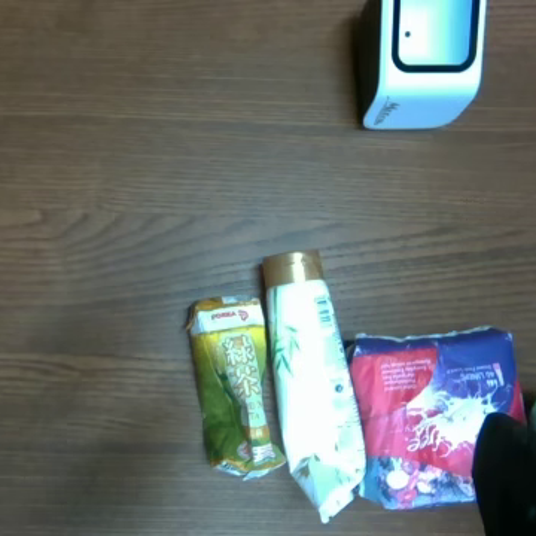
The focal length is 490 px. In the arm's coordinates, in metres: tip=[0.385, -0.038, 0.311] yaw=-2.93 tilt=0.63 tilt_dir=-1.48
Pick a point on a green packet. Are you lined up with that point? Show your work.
Green packet: at (228, 325)
Going straight down, the gripper lands at: (176, 373)
Error right in the picture: about 0.038 m
Error up in the picture: about 0.038 m
Picture right, in the arm's axes = (cos(yaw), sin(yaw)) = (cos(-2.93), sin(-2.93)) = (-0.978, -0.210)
Picture up, in the arm's axes = (-sin(yaw), cos(yaw)) = (0.210, -0.978)
Move = error right * picture right + error up * picture up = 0.038 * (-0.978, -0.210) + 0.038 * (0.210, -0.978) = (-0.029, -0.045) m
Target = tip + move = (0.385, -0.038) + (-0.029, -0.045) = (0.356, -0.083) m
Distance to move = sqrt((-0.029)^2 + (-0.045)^2) = 0.054 m
Lined up (within 0.02 m)? 0.054 >= 0.02, so no
